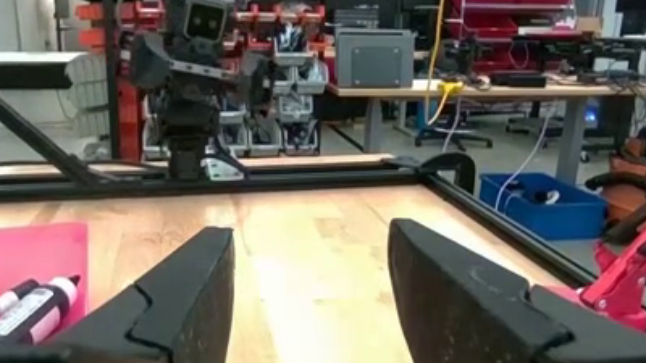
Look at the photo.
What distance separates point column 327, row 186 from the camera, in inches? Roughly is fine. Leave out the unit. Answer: 31
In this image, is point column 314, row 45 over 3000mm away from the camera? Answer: no
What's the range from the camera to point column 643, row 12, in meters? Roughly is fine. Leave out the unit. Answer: 3.96
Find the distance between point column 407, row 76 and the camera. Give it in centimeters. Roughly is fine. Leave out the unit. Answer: 234
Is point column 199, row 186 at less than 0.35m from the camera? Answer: no
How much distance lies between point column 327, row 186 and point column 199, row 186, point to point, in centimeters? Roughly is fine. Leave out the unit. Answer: 19
